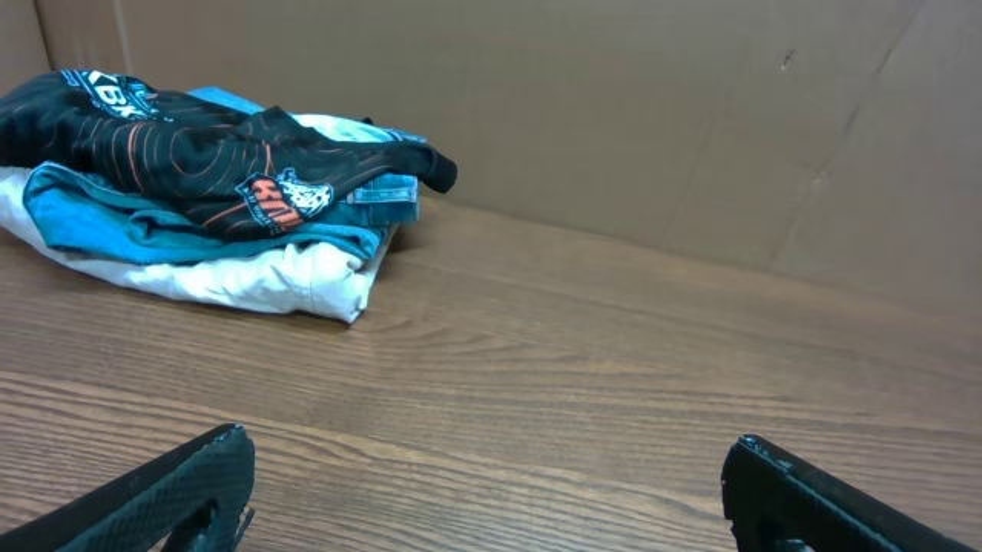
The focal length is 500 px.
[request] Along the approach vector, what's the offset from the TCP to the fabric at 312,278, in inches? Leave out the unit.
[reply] 9.4
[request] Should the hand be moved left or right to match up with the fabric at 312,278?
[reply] left
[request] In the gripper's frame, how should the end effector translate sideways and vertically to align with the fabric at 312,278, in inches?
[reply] left by 4.9, down by 3.2
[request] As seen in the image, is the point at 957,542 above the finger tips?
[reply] no
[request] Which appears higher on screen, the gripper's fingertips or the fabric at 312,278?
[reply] the fabric at 312,278
